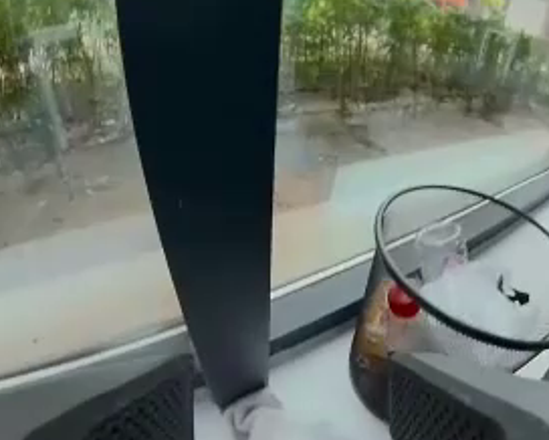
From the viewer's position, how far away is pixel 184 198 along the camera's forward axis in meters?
0.16

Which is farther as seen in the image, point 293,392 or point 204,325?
point 293,392

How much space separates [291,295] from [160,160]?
12.14 inches

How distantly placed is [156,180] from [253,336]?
182 mm

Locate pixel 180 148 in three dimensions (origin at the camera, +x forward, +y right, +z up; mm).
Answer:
(147, -47, 36)

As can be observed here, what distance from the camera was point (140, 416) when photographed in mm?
63

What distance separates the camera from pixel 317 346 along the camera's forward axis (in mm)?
408

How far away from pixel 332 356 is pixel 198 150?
35.3cm

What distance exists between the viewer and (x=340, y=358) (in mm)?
395

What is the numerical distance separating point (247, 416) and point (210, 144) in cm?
33.2

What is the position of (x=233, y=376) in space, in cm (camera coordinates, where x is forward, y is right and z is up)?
(30.6, -4.5, -16.8)

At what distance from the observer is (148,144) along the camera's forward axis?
0.14 meters

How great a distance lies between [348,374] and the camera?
376mm

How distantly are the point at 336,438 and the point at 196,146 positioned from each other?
35.7 centimetres

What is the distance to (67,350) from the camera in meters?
0.33

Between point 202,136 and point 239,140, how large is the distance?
0.02 m

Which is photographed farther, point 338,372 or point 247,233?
point 338,372

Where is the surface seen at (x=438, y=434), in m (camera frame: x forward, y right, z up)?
(0.063, 0.042, -0.056)

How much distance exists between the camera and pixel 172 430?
79mm

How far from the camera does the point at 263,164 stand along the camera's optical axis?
17.2 cm

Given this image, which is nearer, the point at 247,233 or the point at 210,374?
the point at 247,233
